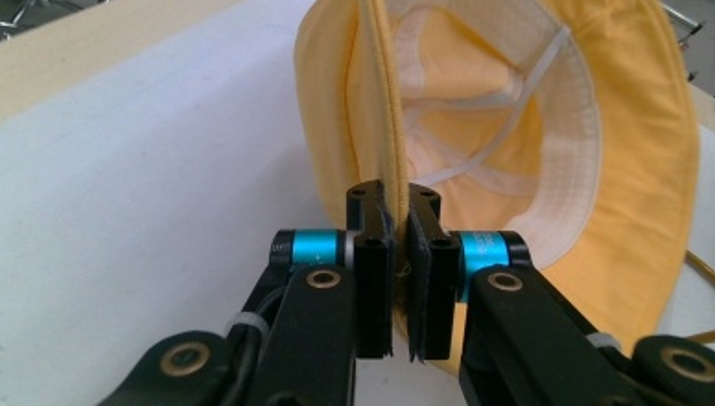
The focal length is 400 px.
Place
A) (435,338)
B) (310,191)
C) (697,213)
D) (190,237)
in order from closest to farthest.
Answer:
(435,338)
(190,237)
(310,191)
(697,213)

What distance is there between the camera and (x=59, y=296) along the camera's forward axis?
0.515 feet

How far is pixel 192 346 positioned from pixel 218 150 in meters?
0.169

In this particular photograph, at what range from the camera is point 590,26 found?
0.638 ft

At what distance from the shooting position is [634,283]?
190 mm

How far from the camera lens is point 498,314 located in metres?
0.063

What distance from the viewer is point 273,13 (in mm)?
283

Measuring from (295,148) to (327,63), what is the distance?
0.090 meters

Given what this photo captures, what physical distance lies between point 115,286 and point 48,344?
0.029 m

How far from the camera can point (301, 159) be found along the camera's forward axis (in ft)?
0.731

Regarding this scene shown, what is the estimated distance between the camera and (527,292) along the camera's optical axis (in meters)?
0.069

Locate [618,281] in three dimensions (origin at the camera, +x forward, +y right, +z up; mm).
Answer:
(190, 123, -37)

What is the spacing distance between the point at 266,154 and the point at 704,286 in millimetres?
282

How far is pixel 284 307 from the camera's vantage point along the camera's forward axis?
64 mm

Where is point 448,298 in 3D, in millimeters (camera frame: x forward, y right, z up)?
(81, 18, -19)

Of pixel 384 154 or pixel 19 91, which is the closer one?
pixel 384 154

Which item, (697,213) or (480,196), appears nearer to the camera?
(480,196)

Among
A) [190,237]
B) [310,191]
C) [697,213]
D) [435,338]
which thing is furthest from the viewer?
[697,213]

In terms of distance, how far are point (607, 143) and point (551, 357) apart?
0.607 feet

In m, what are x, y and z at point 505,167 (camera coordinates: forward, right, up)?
(0.225, 0.083, 0.020)

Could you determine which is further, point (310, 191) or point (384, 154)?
point (310, 191)

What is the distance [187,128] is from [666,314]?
291 mm

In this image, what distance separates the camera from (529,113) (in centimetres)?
21.8
